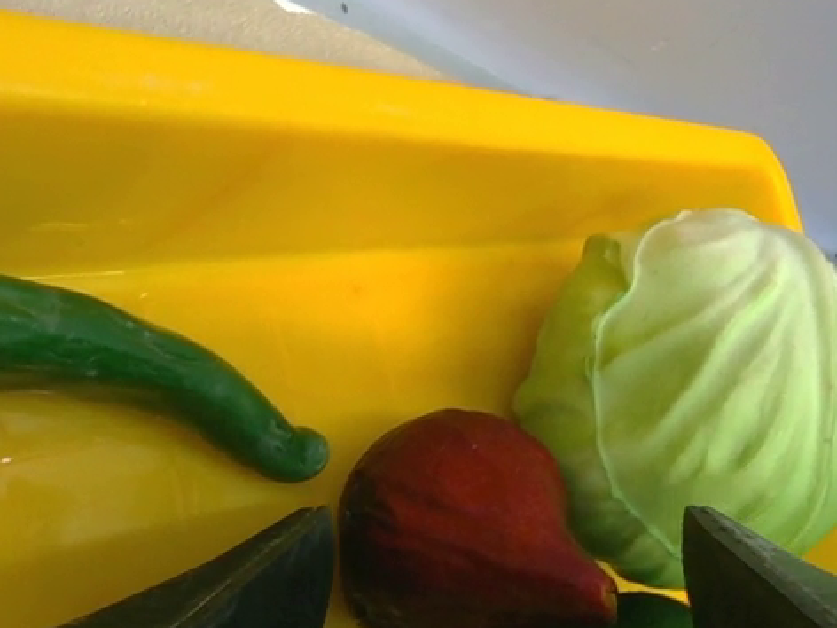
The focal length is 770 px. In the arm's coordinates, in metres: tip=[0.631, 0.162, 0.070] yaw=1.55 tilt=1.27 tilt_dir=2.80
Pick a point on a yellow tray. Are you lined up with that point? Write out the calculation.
Yellow tray: pixel (334, 215)
Going straight down, the gripper lands at: (504, 520)
Offset right in the image: about -0.033 m
Offset up in the image: about 0.059 m
Image right, in the arm's axes = (cos(yaw), sin(yaw)) = (cos(1.55), sin(1.55)) = (0.021, 1.000)
Image up, in the arm's axes = (-sin(yaw), cos(yaw)) = (-1.000, 0.021)
Move = offset right * image right + offset up * image up = -0.033 * (0.021, 1.000) + 0.059 * (-1.000, 0.021) = (-0.060, -0.032) m
New position = tip + move = (0.631, 0.162) + (-0.060, -0.032) = (0.571, 0.130) m
Length of the move = sqrt((-0.060)^2 + (-0.032)^2) = 0.068 m
Lined up (within 0.02 m)? 0.068 >= 0.02, so no
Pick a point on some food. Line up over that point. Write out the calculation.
Food: pixel (469, 573)
Going straight down, the gripper lands at: (504, 520)
Offset right in the image: about -0.004 m
Offset up in the image: about -0.010 m
Image right, in the arm's axes = (cos(yaw), sin(yaw)) = (cos(1.55), sin(1.55)) = (0.021, 1.000)
Image up, in the arm's axes = (-sin(yaw), cos(yaw)) = (-1.000, 0.021)
Move = offset right * image right + offset up * image up = -0.004 * (0.021, 1.000) + (-0.010) * (-1.000, 0.021) = (0.010, -0.004) m
New position = tip + move = (0.631, 0.162) + (0.010, -0.004) = (0.641, 0.158) m
Length of the move = sqrt(0.010^2 + (-0.004)^2) = 0.011 m
Lined up before moving (within 0.02 m)? 0.011 < 0.02, so yes
